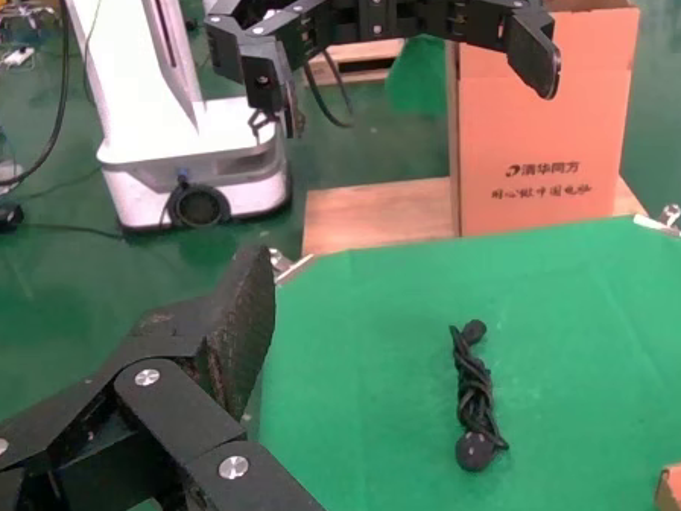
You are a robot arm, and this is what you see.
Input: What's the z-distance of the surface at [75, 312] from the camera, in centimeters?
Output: The camera is 116 cm from the surface at [75, 312].
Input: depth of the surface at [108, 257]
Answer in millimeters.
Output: 1290 mm from the camera.
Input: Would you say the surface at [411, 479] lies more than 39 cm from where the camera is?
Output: Yes.
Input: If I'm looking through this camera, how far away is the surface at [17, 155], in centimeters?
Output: Roughly 180 cm from the viewpoint.
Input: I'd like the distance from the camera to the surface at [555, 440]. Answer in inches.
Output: Roughly 26 in.
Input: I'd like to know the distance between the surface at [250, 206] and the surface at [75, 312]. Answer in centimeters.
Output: approx 35 cm
